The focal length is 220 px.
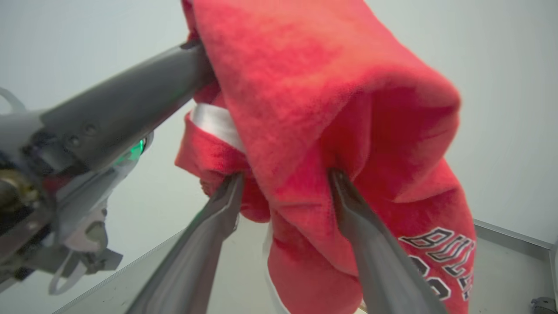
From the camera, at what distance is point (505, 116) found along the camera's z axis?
48.2 cm

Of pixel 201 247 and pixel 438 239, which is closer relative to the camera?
pixel 201 247

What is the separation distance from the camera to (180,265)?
0.061 m

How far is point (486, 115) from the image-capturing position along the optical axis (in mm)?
507

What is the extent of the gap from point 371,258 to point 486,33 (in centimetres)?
65.5

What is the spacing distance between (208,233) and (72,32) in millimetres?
655

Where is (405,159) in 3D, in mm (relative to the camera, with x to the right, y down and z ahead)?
(53, 1, 90)

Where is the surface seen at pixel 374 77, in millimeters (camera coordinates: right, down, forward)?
(27, -22, 61)

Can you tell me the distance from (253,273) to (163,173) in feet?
1.377

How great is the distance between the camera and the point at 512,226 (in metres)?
0.552

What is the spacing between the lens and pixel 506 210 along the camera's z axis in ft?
1.802

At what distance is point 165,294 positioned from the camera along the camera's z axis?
5.3cm

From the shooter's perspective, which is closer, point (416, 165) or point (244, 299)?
point (416, 165)

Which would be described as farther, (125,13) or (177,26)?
(177,26)

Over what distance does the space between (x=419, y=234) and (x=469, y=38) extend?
0.600 m

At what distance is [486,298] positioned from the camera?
0.501 meters

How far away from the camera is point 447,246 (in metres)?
0.111

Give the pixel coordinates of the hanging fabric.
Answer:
[348,109]
